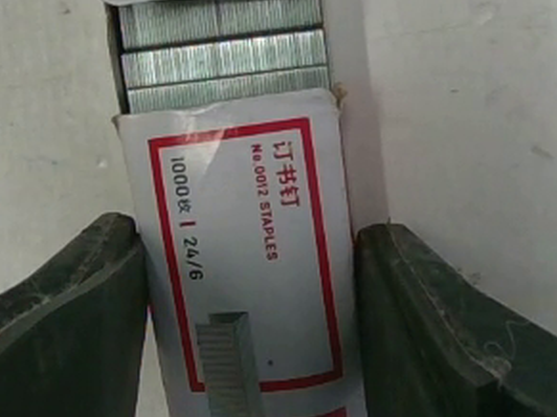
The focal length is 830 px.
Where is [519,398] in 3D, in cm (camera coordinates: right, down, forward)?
(2.1, 1.6, 7.3)

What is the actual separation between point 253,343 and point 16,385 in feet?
0.21

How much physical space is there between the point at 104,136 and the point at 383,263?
0.07 m

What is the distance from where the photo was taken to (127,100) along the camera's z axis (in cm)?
13.7

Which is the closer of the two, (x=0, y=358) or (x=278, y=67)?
(x=0, y=358)

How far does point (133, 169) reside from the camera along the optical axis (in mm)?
135

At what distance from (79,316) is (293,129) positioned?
1.87 inches

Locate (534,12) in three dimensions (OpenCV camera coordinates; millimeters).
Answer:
(43, -33, 139)

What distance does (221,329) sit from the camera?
13.7 centimetres

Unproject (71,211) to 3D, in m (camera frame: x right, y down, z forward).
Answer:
(-0.041, 0.000, 0.165)

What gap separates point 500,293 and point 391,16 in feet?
0.17

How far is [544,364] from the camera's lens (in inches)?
3.29

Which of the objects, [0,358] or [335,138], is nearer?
[0,358]

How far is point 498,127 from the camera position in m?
0.14

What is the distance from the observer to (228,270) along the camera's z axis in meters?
0.14

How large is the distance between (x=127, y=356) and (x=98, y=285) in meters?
0.02

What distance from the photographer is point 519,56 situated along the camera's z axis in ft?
0.46

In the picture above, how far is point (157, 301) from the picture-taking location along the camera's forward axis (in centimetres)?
10.4

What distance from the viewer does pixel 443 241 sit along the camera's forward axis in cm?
15.1

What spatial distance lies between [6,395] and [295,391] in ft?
0.23
